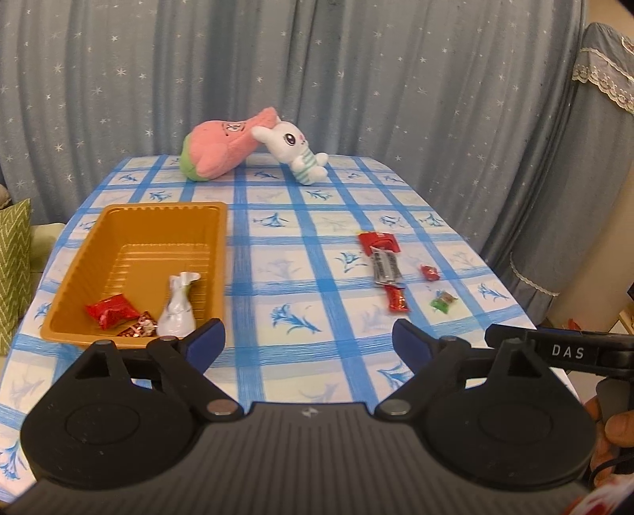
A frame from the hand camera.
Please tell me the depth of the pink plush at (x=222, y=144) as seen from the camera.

~58.4 centimetres

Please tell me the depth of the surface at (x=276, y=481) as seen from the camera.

~3.9 centimetres

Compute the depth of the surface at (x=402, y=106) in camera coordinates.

~87.5 centimetres

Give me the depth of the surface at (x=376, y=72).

~79.3 centimetres

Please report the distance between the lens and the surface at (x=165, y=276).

~39.1 centimetres

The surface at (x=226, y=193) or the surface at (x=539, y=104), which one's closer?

the surface at (x=226, y=193)

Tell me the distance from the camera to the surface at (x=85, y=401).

~5.0 centimetres

